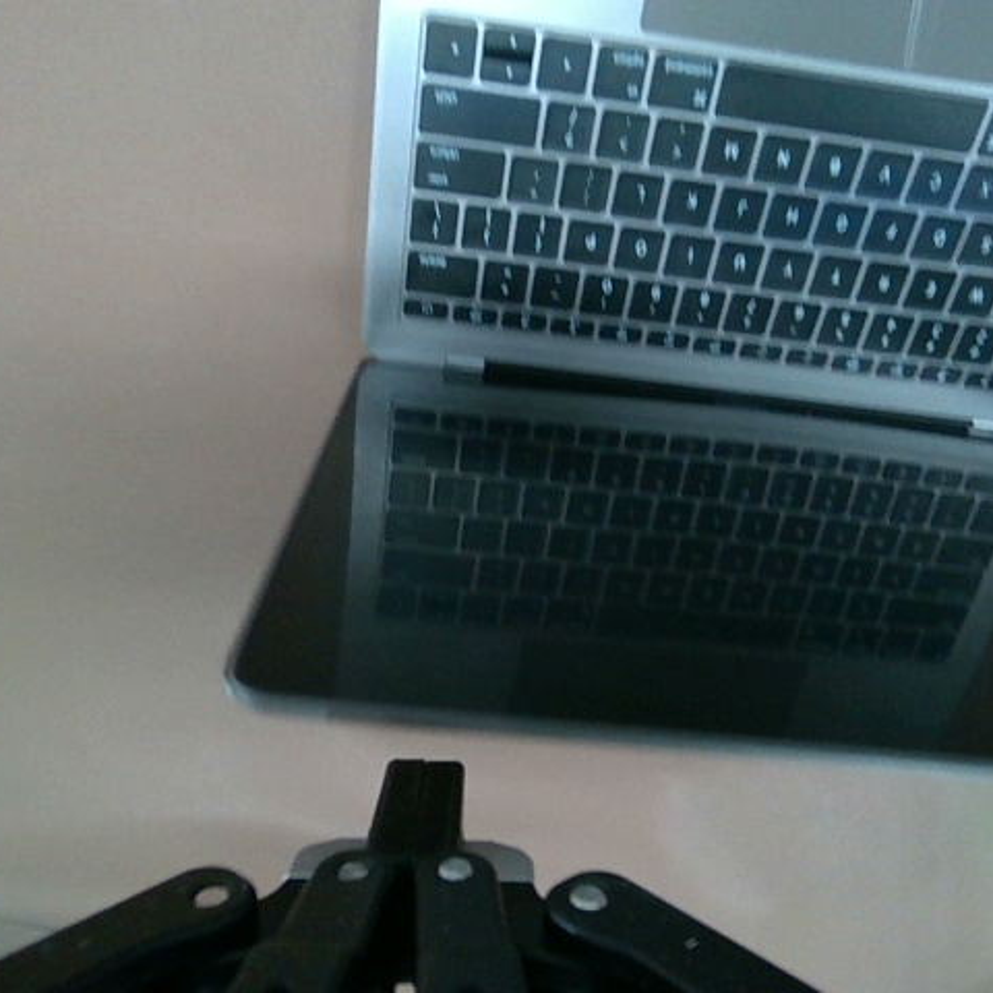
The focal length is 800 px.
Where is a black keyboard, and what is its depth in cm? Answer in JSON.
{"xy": [617, 195], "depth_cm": 28.4}
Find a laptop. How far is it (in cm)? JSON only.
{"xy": [745, 336], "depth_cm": 31.2}
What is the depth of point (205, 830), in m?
0.455
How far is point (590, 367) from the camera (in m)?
0.317
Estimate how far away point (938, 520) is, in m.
0.246
